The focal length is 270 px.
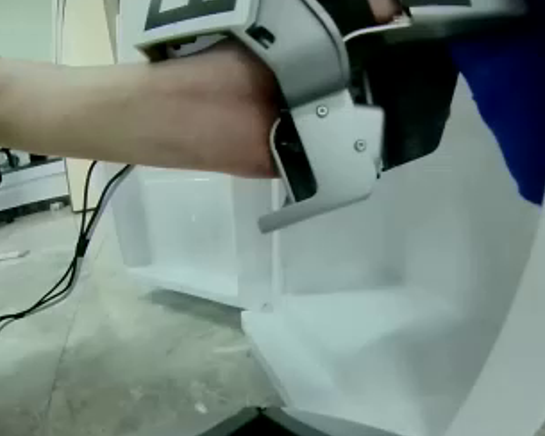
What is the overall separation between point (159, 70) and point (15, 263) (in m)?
1.141

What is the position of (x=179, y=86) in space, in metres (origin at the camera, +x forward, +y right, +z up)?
(0.140, -0.049, 0.073)

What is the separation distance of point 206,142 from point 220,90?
0.093 ft

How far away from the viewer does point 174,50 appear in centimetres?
14.4

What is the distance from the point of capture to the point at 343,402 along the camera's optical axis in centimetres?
18.0

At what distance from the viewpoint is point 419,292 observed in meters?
0.316

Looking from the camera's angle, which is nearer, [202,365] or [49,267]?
[202,365]

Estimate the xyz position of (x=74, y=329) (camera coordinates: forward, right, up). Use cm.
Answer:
(37.1, -34.7, -18.0)

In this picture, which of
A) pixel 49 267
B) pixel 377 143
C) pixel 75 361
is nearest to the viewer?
pixel 377 143

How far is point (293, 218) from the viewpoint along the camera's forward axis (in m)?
0.139

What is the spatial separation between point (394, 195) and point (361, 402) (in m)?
0.252

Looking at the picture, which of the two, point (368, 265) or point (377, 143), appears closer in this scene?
point (377, 143)

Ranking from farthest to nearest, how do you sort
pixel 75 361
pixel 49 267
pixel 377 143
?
pixel 49 267
pixel 75 361
pixel 377 143

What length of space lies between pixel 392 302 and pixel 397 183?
0.496 ft

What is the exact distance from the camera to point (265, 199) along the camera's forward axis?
301 mm

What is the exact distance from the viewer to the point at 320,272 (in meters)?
0.329

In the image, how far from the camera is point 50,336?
0.348 meters

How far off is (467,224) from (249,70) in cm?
26.6

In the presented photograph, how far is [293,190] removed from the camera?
0.141 metres

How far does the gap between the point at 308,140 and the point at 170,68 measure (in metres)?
0.086

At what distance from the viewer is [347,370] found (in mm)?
213

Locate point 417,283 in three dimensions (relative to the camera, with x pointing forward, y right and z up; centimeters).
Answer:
(32.1, 18.8, -7.8)

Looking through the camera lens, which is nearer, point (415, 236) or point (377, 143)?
point (377, 143)
